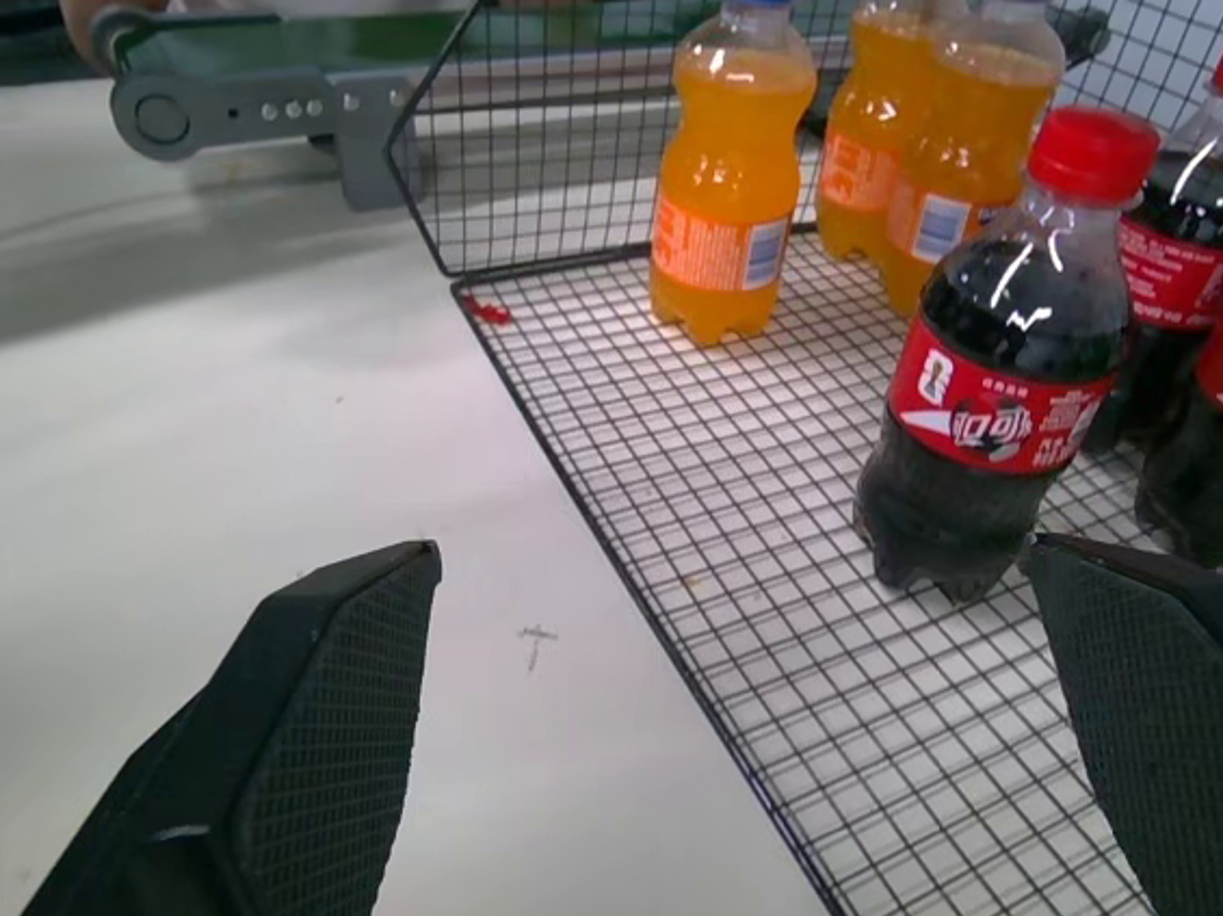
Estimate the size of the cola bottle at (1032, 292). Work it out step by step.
Physical size ≈ 14.5 cm
Edge pixels: (931, 579), (1097, 111)
Size in the image = √((1097 - 931)² + (579 - 111)²) = 497 px
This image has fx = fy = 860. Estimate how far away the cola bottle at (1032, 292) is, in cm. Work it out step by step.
Depth = focal length · physical size / size in the image = 860 · 14.5 / 497 = 25.1 cm
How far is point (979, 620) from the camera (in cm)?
29.4
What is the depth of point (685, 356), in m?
0.393
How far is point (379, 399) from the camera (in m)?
0.354
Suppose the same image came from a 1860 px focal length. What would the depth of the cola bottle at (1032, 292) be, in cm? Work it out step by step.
Depth = focal length · physical size / size in the image = 1860 · 14.5 / 497 = 54.3 cm
